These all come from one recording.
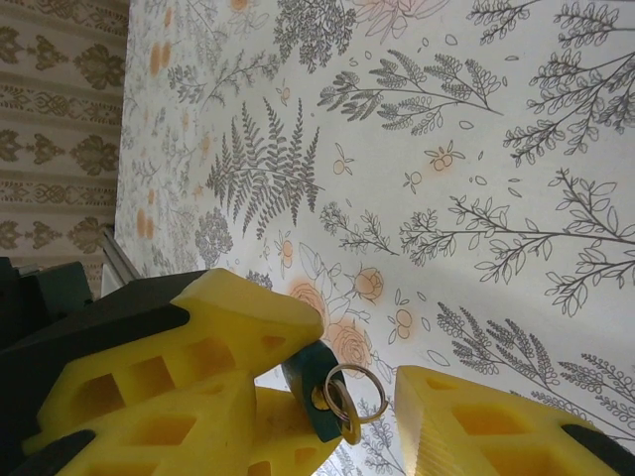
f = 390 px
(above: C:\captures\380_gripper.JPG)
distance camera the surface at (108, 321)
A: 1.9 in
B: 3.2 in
B
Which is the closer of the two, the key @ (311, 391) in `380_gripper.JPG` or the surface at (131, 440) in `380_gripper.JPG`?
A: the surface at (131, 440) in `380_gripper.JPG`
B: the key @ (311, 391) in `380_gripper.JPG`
A
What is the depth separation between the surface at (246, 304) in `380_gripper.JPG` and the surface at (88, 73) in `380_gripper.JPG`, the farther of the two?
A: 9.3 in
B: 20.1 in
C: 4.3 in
B
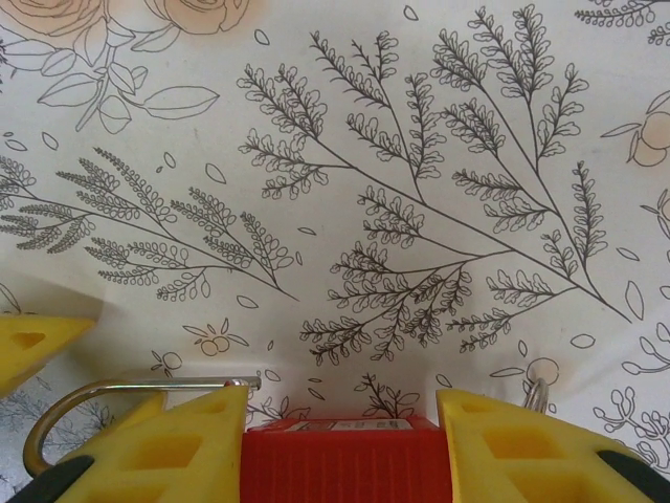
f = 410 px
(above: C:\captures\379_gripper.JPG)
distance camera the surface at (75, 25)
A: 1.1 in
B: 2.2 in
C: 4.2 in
C
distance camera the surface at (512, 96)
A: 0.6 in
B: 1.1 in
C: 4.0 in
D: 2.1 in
C
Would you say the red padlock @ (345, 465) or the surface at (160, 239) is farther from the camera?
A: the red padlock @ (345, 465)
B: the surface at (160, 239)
B
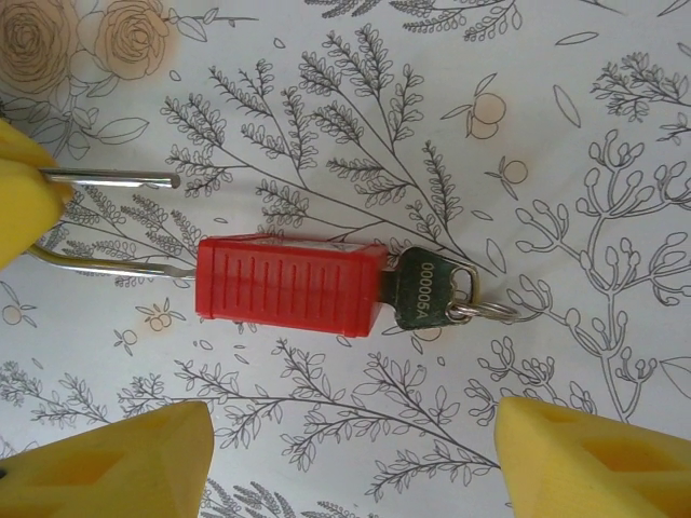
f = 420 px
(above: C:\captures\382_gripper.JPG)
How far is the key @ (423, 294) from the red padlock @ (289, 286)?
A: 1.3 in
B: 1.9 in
B
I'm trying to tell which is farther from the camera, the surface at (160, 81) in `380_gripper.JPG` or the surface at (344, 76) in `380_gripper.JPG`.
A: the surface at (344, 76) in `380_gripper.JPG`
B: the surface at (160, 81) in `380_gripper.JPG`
B
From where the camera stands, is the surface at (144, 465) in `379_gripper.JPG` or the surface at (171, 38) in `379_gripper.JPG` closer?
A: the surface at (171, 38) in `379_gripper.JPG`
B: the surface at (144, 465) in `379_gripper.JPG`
B
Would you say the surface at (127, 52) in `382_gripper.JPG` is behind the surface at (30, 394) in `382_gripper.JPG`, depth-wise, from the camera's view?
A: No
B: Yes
A
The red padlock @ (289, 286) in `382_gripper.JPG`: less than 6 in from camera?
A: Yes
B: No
A
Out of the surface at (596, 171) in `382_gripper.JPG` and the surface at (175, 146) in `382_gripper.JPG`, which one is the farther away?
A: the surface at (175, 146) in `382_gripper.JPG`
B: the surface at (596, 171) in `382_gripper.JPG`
A
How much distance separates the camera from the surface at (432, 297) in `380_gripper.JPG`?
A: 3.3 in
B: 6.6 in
B
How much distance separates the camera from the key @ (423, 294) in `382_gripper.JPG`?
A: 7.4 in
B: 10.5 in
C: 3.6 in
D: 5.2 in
D
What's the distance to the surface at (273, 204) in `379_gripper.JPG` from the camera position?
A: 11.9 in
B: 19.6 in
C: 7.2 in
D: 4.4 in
D
